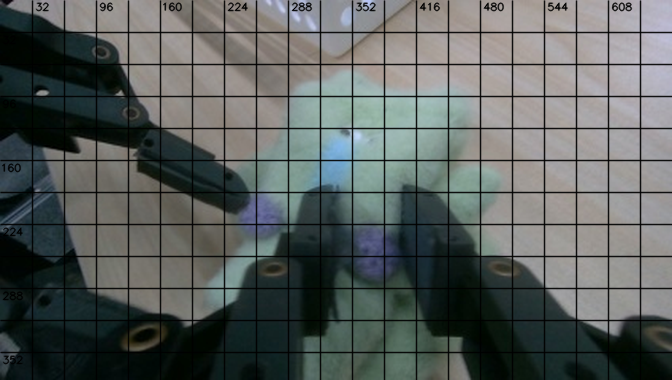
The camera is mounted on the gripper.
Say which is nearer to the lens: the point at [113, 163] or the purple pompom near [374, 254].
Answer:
purple pompom near [374, 254]
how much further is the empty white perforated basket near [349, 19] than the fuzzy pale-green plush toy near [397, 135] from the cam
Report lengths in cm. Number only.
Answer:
8.5
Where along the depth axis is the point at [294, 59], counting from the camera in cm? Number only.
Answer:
21.1
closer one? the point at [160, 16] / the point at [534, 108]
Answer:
point at [534, 108]
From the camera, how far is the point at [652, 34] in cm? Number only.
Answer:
15.8
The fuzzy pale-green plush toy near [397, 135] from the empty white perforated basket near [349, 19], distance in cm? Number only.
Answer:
11.4
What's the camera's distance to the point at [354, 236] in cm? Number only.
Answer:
9.1
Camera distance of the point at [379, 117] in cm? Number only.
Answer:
10.9
